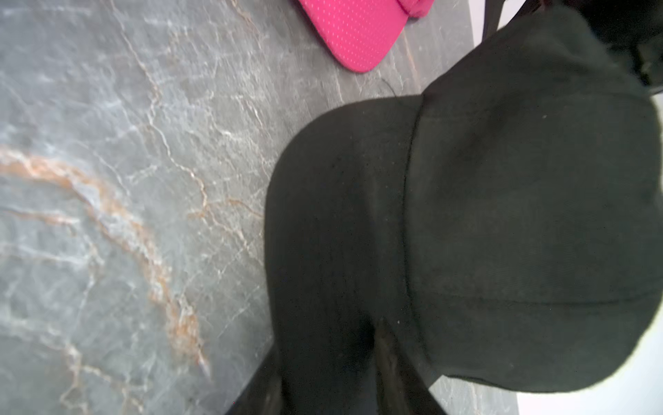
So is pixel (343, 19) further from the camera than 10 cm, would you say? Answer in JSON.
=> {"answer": true}
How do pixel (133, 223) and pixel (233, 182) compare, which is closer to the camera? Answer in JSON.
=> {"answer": "pixel (133, 223)"}
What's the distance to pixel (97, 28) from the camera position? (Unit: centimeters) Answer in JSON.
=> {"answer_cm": 8.8}
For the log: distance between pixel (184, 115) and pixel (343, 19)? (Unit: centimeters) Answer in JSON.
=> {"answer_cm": 11.9}
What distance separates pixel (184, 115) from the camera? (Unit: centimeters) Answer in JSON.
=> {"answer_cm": 10.5}
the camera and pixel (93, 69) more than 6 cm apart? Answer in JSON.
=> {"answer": true}
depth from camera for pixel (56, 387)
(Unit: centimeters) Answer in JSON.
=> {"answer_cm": 7.8}
